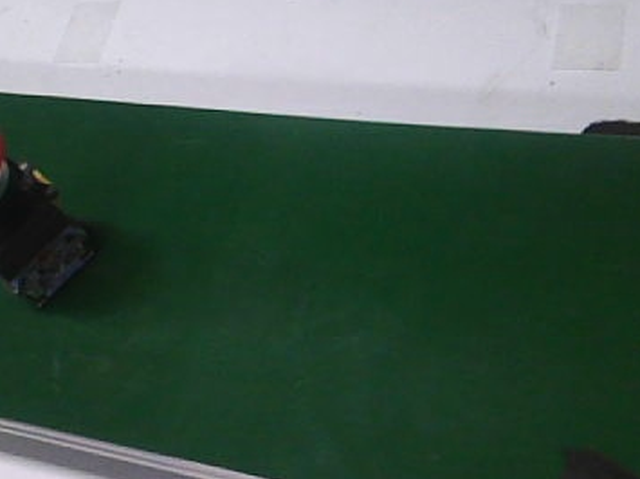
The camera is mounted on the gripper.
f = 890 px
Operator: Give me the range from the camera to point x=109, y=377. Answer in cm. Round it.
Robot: 32 cm
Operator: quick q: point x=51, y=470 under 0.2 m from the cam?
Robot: nope
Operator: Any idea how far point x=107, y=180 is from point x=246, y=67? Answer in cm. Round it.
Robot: 14 cm
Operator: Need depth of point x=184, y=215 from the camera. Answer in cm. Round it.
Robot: 35 cm
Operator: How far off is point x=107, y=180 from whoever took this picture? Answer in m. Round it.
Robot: 0.37 m
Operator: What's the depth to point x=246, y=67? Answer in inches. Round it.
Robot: 19 in
